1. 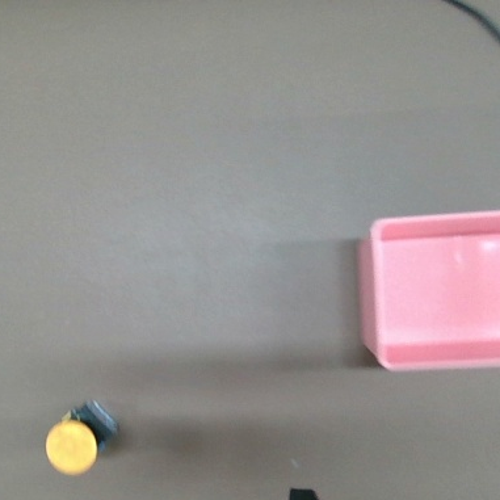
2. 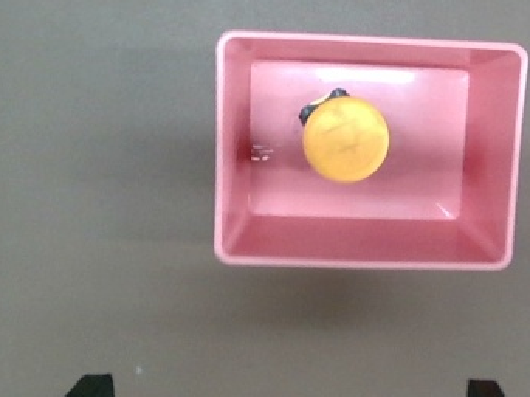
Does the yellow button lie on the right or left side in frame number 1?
Left.
